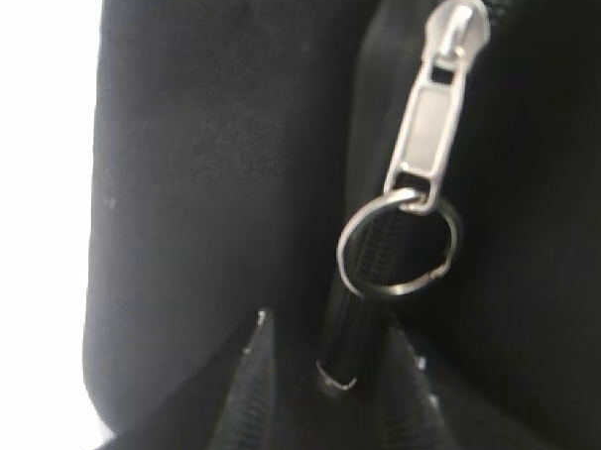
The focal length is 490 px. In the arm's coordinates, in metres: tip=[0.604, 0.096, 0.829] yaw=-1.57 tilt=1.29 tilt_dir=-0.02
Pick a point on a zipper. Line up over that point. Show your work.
Zipper: at (436, 124)
Going straight down, the gripper lands at: (326, 344)
Offset right in the image ≈ 0.014 m
Offset up in the image ≈ 0.000 m
Image right, in the arm's axes = (cos(yaw), sin(yaw)) = (cos(-1.57), sin(-1.57)) = (0.001, -1.000)
Image up, in the arm's axes = (-sin(yaw), cos(yaw)) = (1.000, 0.001)
Move = offset right · image right + offset up · image up = 0.014 · (0.001, -1.000) + 0.000 · (1.000, 0.001) = (0.000, -0.014) m
Goal = tip + move = (0.604, 0.096) + (0.000, -0.014) = (0.604, 0.082) m
Length of the move = √(0.000² + (-0.014)²) = 0.014 m
Already lined up (within 0.02 m)? 0.014 < 0.02, so yes
